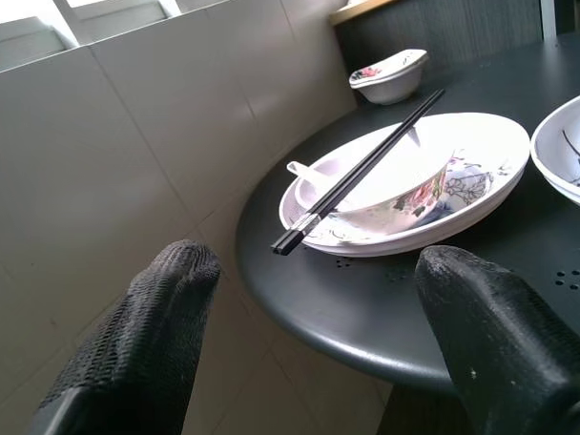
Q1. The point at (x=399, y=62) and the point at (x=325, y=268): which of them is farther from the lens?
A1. My answer is the point at (x=399, y=62).

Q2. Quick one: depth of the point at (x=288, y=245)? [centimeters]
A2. Roughly 25.5 cm from the viewpoint.

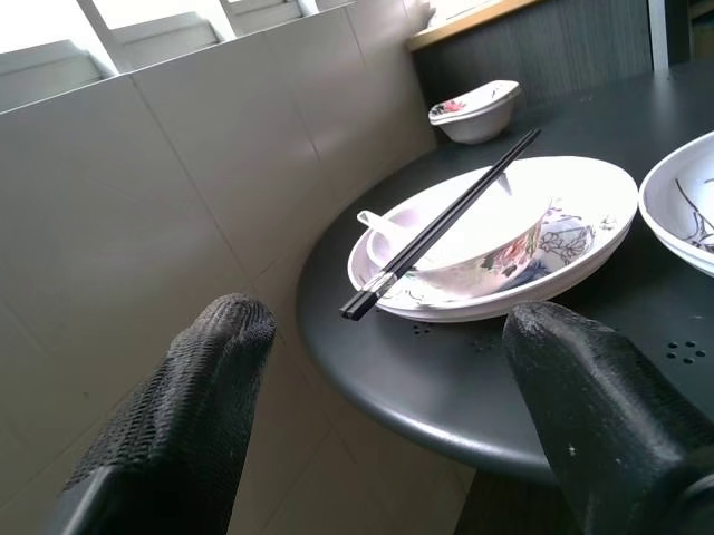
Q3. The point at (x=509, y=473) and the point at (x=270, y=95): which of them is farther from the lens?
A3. My answer is the point at (x=270, y=95).

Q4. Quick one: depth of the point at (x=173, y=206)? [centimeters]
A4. Roughly 43.8 cm from the viewpoint.

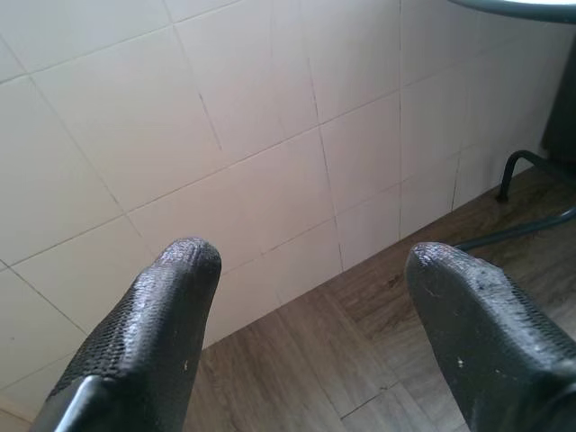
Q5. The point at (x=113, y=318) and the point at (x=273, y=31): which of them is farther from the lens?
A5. My answer is the point at (x=273, y=31).

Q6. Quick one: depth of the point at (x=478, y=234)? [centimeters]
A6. Roughly 105.8 cm from the viewpoint.

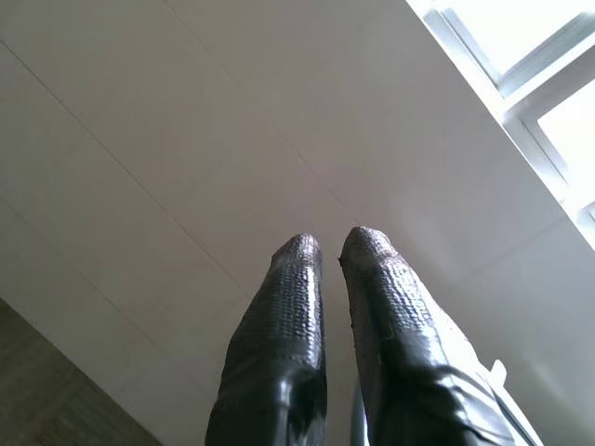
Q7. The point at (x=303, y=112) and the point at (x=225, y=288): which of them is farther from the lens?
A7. My answer is the point at (x=225, y=288).

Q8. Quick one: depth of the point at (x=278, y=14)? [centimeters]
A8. Roughly 50.5 cm from the viewpoint.

